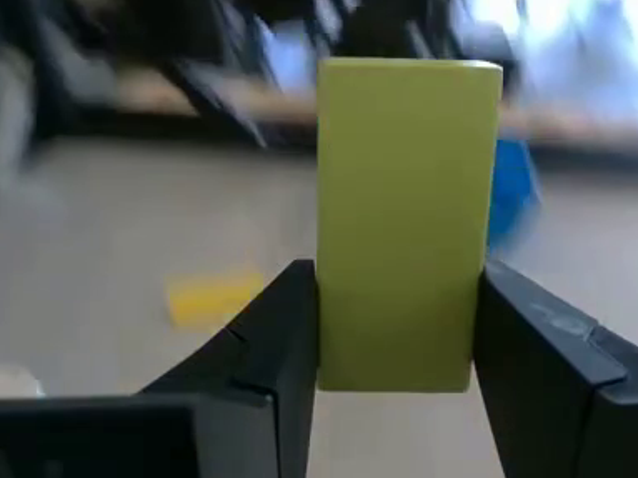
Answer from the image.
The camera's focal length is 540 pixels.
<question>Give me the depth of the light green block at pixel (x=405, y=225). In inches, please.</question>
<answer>3.5 inches.</answer>
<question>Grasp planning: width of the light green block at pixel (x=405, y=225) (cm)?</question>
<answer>2.8 centimetres.</answer>
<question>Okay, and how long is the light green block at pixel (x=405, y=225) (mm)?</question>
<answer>57 millimetres.</answer>
